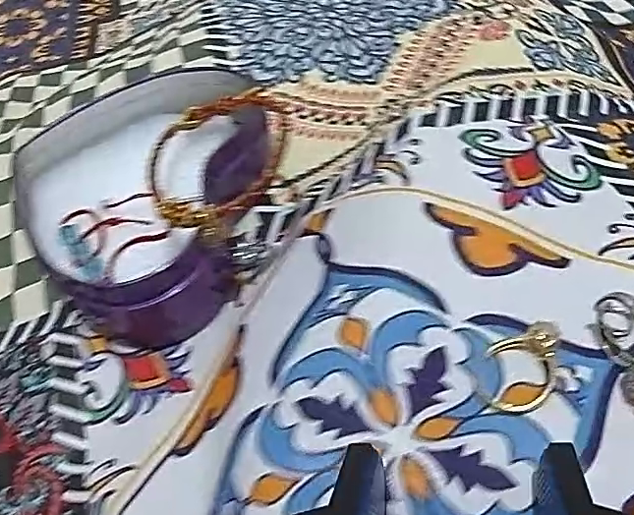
1. how far away is the point at (0, 350) from the camera in this shot
about 205 mm
2. What's the distance to the point at (278, 127) from the camera position?
about 250 mm
3. How much distance separates the camera from the point at (311, 283)?
about 177 mm
4. Does the point at (274, 178) fall at a range of less than 400 mm from the camera? (Y/N)
Y
5. At what distance from the camera does the point at (42, 39) appear?
about 365 mm
